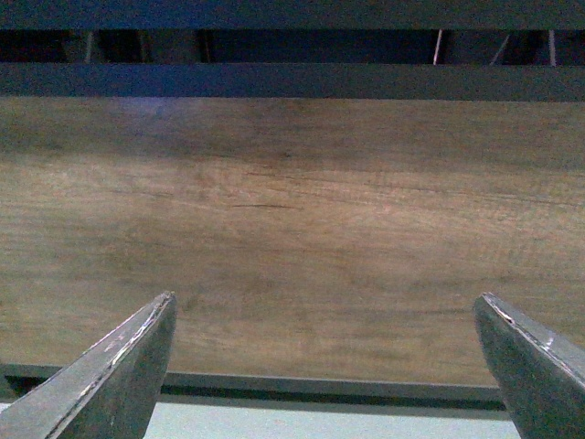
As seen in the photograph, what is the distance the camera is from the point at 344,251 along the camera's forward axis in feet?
1.343

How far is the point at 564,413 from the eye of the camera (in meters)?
0.072

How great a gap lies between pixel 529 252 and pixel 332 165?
0.788 feet

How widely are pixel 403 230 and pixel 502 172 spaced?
0.363ft

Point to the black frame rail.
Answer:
(292, 80)

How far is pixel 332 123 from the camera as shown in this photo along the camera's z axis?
1.125 ft

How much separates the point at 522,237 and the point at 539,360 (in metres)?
0.366

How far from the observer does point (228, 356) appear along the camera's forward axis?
1.676 feet

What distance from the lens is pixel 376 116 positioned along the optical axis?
337 millimetres

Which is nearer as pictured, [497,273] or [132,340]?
[132,340]

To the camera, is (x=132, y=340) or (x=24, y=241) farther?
(x=24, y=241)

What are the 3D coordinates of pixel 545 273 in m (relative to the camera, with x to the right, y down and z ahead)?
(0.285, 0.055, 0.407)

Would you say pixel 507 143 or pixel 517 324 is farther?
pixel 507 143

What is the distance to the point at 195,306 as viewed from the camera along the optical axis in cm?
47.6

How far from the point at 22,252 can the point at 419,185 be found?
0.463 m

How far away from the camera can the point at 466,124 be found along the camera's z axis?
1.103ft

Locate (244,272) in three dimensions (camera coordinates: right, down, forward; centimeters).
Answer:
(-5.7, 5.7, 43.4)

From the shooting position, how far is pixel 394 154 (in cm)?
35.2
